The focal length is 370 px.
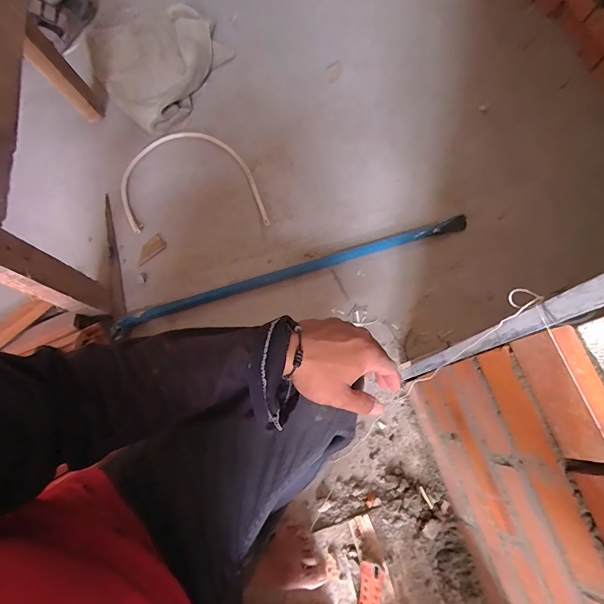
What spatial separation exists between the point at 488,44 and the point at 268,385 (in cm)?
118.6

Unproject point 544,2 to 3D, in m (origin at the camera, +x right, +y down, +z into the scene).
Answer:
(0.666, -0.820, 1.013)

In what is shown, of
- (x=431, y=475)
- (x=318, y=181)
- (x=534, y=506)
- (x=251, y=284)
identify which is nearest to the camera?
(x=534, y=506)

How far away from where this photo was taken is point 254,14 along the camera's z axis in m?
1.07

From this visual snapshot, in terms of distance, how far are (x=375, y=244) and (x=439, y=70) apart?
23.06 inches

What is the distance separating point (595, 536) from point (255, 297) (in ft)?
1.96

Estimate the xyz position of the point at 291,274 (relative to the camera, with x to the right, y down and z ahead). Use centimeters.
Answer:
(-2.1, -5.7, 76.9)

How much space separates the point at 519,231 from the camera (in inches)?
31.63

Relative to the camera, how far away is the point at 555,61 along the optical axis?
0.99 meters

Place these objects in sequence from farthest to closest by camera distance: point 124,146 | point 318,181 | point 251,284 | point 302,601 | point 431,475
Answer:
1. point 124,146
2. point 318,181
3. point 251,284
4. point 431,475
5. point 302,601

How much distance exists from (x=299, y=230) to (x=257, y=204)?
114mm

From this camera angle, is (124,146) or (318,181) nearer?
(318,181)

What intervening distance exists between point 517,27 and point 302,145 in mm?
732

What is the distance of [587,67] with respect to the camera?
97.1 cm

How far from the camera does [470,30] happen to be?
1.05 m

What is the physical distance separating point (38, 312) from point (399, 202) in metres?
0.76

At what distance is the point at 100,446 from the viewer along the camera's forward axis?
337 mm

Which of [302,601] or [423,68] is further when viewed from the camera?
[423,68]

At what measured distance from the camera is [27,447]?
0.29 metres

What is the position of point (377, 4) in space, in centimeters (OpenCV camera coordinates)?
(23.2, -91.4, 113.4)

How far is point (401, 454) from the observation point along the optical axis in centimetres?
66.9

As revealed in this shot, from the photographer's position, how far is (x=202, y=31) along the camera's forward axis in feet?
3.21

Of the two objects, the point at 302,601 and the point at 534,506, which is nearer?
the point at 534,506
